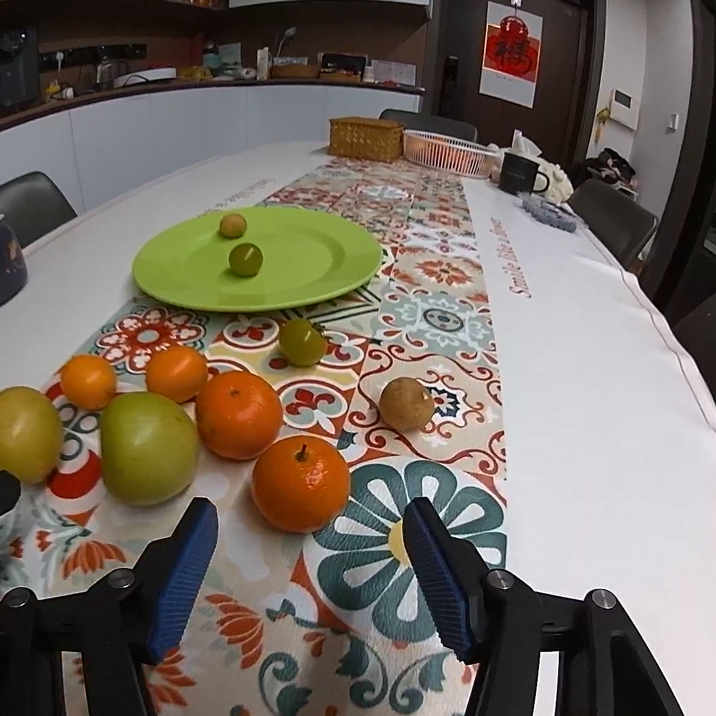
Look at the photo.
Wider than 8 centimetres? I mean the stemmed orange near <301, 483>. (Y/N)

N

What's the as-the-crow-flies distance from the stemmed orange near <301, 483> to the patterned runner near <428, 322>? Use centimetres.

approximately 18.6 centimetres

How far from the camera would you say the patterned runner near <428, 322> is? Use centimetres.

approximately 27.4 centimetres

